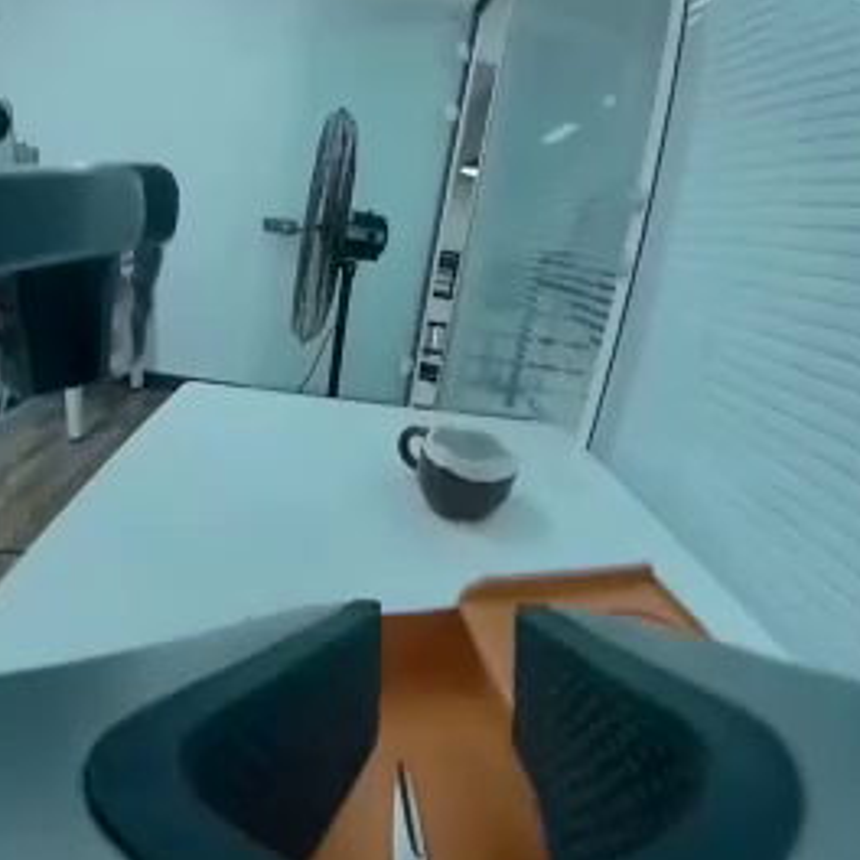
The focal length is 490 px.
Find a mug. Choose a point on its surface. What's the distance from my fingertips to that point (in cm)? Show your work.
Where the fingertips would meet: at (417, 597), depth ≈ 10.7 cm
Mug: at (467, 470), depth ≈ 45.3 cm
Ahead = object depth - fingertip depth = 45.3 - 10.7 = 34.6 cm
Right of the fingertips ≈ 2.5 cm
Down from the fingertips ≈ 4.4 cm
Total distance = sqrt(ahead^2 + right^2 + down^2) = sqrt(34.6^2 + 2.5^2 + 4.4^2) = 35.0 cm
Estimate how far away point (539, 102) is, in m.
1.11
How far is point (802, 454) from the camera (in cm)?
39.2
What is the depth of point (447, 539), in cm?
44.3
